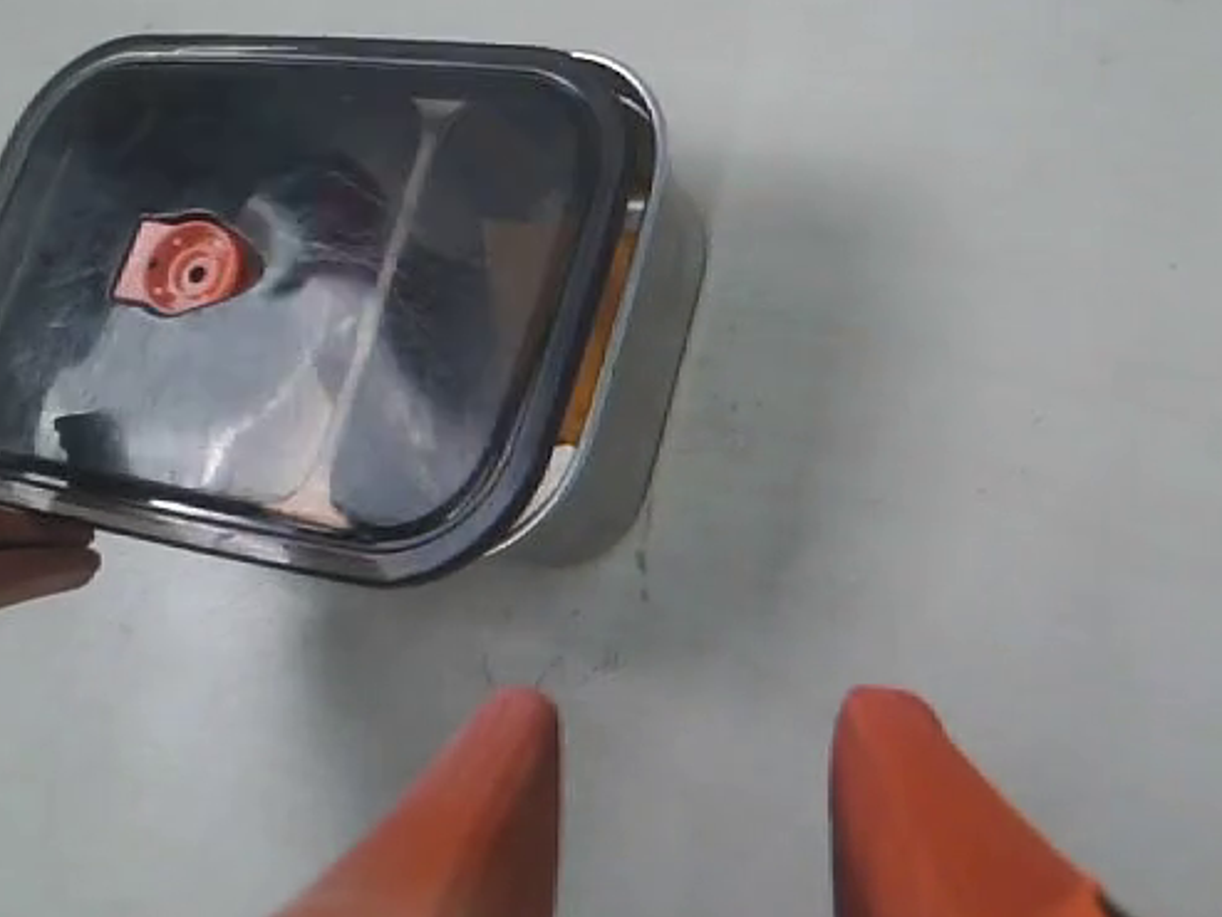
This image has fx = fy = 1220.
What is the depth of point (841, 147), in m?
0.377
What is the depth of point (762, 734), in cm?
33.0
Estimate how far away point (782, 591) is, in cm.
34.1
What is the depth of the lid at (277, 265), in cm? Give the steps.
True span ≈ 14.4 cm
Edges: (219, 548), (323, 41)
Apparent span = √((323 − 219)² + (548 − 41)²) = 518 px
Depth = focal length × true span / apparent span = 1220 × 14.4 / 518 = 33.9 cm
